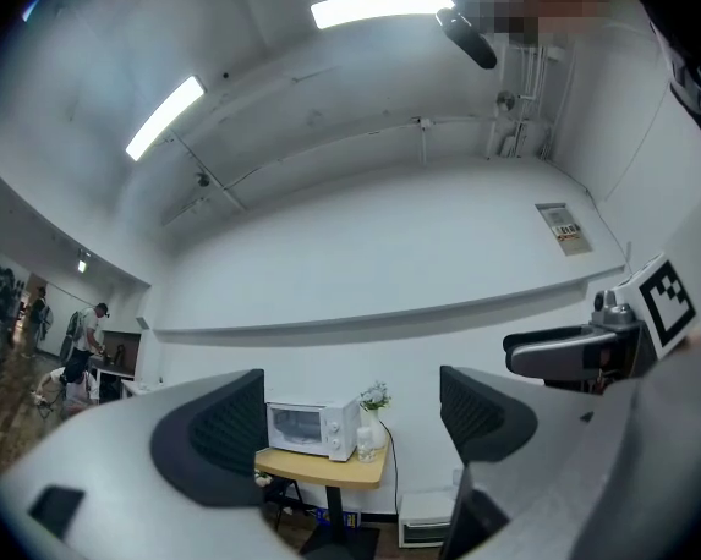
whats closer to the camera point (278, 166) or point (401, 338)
point (401, 338)

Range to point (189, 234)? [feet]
8.2 feet

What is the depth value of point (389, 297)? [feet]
3.8 feet

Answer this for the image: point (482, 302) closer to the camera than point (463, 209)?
yes

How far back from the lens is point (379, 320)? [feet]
4.2 feet

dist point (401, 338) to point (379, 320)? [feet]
0.6 feet

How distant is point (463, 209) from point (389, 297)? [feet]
3.2 feet

